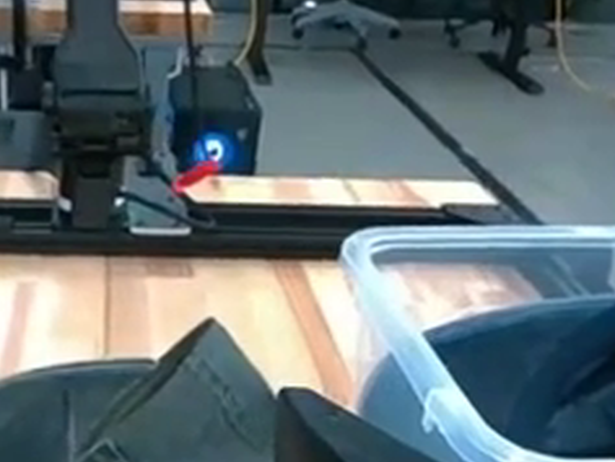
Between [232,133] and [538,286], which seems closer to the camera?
[538,286]

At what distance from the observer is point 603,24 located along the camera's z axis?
511.8 cm

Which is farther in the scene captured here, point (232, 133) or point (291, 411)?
point (232, 133)

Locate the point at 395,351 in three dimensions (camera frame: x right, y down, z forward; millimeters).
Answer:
(33, 48, 345)

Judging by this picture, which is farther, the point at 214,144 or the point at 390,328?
the point at 214,144

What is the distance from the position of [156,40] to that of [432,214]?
1001mm

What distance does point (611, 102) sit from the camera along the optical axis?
15.145 ft

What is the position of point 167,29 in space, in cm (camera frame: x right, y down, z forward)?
(-27.4, -39.0, 164.8)

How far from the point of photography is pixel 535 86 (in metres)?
4.73

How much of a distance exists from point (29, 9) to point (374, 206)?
1018 millimetres

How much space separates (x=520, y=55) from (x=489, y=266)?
4741 mm

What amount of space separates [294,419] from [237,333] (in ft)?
1.70

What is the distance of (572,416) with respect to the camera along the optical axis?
0.41 meters

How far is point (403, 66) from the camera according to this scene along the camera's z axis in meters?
4.89

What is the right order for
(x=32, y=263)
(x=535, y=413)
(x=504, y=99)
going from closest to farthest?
(x=535, y=413) → (x=32, y=263) → (x=504, y=99)

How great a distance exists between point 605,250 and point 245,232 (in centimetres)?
34.6

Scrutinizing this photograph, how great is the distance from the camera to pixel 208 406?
0.45 m

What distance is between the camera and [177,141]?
2288 millimetres

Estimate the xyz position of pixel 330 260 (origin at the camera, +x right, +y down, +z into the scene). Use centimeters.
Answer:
(1.6, 2.6, 74.2)

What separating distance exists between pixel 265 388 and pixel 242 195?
38.0 centimetres

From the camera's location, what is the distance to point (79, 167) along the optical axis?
2.213 ft

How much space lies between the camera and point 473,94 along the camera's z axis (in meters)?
4.54

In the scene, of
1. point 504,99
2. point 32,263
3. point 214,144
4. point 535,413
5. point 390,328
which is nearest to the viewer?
point 390,328
